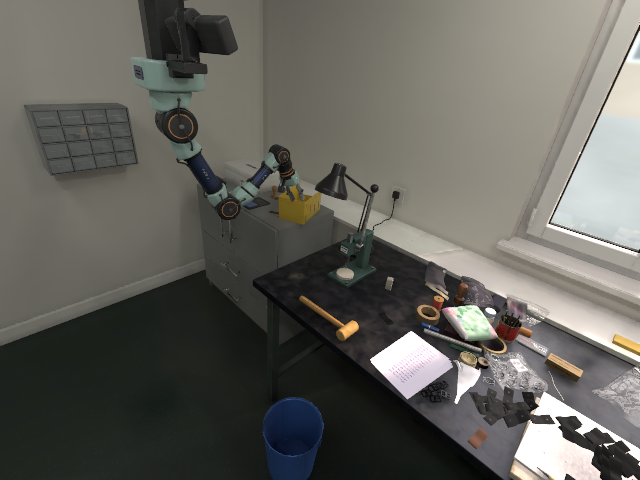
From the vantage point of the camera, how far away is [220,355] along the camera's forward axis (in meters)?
1.905

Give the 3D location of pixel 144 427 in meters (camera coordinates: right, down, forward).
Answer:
(-0.808, 0.863, 1.515)

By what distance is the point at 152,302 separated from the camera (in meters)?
2.250

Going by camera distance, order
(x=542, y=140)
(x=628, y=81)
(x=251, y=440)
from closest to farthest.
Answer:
(x=542, y=140) → (x=251, y=440) → (x=628, y=81)

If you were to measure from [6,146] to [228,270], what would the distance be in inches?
48.38

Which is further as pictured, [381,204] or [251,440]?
[381,204]

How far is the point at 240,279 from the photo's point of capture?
2.020m

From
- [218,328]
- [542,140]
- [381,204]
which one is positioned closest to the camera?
[542,140]

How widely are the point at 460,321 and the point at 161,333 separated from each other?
173.1 centimetres

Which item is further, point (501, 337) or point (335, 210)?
point (335, 210)

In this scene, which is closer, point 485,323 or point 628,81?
point 485,323

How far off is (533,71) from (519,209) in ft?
1.766

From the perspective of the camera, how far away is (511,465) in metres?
0.758

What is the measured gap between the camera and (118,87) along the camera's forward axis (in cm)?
177.0

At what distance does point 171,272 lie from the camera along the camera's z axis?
2.429m

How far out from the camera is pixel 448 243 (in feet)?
5.517

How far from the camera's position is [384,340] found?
1086 millimetres

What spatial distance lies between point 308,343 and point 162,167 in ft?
4.746

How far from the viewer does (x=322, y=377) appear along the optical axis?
1.828 metres

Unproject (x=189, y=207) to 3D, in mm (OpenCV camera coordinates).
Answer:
(-928, -231, 2341)

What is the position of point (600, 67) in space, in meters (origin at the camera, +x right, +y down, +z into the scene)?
(0.989, -0.608, 1.161)

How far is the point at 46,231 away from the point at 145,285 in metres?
0.693

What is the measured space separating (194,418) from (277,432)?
425 millimetres
